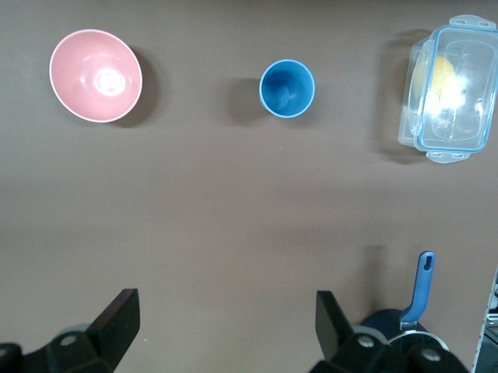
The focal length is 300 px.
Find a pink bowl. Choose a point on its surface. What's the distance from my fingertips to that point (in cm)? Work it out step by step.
Where the fingertips would meet: at (231, 297), depth ≈ 16.4 cm
Pink bowl: at (96, 73), depth ≈ 49.2 cm
Ahead = object depth − fingertip depth = 49.2 − 16.4 = 32.8 cm
Right of the fingertips ≈ -24.5 cm
Down from the fingertips ≈ -24.9 cm
Total distance = √(ahead² + right² + down²) = √(32.8² + (-24.5)² + (-24.9)²) = 47.9 cm
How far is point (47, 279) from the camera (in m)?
0.563
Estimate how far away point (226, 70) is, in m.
0.522
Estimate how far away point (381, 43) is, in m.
0.542
